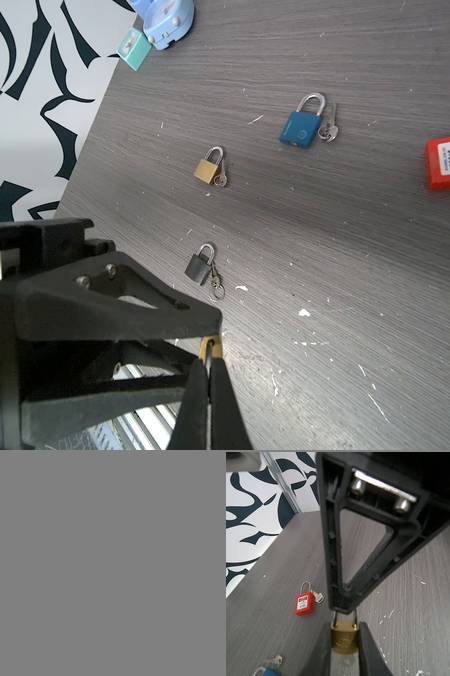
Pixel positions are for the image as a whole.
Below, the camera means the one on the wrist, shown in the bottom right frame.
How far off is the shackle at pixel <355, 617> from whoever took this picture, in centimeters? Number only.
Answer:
9.8
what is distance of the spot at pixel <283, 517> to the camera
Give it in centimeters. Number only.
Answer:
71.7
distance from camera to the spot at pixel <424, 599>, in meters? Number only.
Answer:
0.253
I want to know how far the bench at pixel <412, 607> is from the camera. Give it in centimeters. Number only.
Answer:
25.3
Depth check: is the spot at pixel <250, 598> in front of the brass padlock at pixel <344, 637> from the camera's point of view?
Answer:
no
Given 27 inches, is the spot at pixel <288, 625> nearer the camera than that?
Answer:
yes
